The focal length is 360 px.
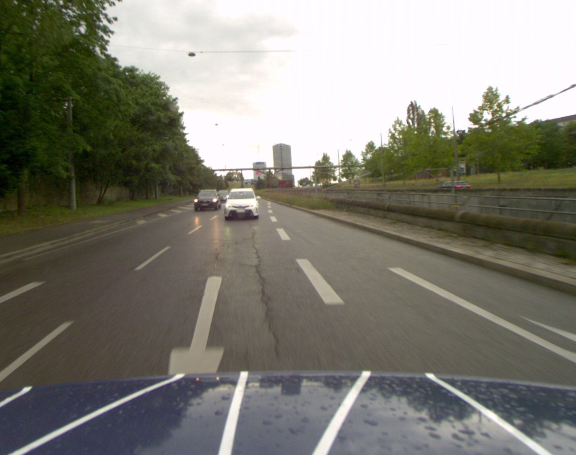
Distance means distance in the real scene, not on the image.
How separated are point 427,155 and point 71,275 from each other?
68.6 meters

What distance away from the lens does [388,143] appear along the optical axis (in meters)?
76.3

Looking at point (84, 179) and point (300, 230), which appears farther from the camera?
point (84, 179)

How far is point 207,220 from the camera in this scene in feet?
62.0

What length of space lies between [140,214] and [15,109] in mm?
10269

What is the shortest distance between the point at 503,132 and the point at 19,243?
5081 centimetres

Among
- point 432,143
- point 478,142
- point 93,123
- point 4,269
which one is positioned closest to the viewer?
point 4,269

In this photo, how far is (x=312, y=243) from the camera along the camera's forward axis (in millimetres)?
10546

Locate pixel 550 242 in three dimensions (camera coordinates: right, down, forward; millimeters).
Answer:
(4605, 231, 7141)

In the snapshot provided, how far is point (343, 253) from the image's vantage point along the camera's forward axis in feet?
28.9

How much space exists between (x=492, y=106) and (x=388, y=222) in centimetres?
4361

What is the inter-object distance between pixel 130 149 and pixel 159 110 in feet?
38.0

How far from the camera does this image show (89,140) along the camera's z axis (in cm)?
2212

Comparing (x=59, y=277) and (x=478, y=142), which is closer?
(x=59, y=277)

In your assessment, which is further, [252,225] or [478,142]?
[478,142]

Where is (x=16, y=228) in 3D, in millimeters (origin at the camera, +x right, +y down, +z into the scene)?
(-11281, 84, 13799)

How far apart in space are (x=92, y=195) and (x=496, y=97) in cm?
4808

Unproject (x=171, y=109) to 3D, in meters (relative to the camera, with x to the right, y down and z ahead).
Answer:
(-13.50, -13.48, 38.87)

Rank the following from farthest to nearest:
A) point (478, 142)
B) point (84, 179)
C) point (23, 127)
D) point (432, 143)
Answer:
point (432, 143) > point (478, 142) > point (84, 179) > point (23, 127)

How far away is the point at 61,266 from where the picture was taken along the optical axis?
813 centimetres

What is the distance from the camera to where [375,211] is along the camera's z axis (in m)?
15.9

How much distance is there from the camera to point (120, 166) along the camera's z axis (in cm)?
2775

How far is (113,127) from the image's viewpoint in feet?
69.9
